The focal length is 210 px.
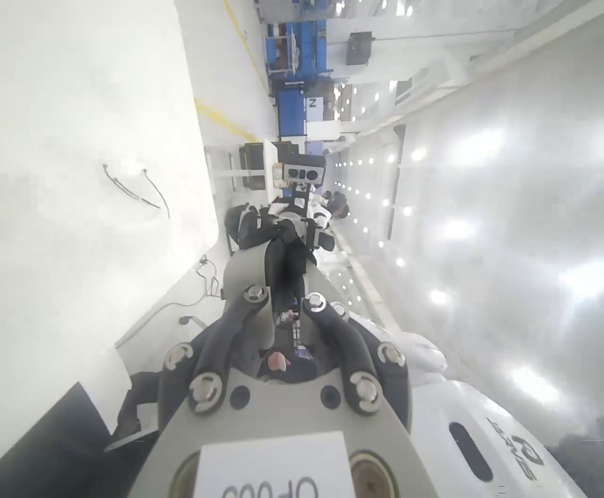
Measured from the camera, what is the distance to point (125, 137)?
335 mm

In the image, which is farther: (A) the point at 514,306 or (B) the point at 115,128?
(A) the point at 514,306

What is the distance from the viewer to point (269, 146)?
79.54 inches

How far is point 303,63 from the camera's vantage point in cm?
479.4

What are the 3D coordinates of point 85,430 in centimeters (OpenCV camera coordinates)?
(-52.2, 46.7, 53.6)

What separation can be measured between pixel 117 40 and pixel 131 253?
0.33 metres

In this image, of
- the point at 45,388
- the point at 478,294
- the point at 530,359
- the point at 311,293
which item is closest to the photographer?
the point at 311,293

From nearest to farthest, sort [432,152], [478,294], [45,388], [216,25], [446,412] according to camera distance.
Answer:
[45,388]
[446,412]
[216,25]
[478,294]
[432,152]

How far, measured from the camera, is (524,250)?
11.234 feet

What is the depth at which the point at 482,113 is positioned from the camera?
152.93 inches

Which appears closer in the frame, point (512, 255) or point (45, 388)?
point (45, 388)

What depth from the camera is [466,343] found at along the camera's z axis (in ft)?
13.65

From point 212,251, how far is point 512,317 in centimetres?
486.0

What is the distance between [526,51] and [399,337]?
571.7 centimetres

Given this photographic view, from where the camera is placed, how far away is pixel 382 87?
5419mm

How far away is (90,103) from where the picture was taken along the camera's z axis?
28.0cm

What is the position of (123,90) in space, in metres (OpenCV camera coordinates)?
(-0.263, -0.247, 0.331)

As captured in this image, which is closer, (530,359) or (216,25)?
(216,25)

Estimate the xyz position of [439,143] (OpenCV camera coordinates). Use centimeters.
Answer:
(325.5, -228.3, 460.9)

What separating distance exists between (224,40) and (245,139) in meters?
1.11

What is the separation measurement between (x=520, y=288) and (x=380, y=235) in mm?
3161

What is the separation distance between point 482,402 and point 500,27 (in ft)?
21.07

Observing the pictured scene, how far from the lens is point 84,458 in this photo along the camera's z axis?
19.46 inches
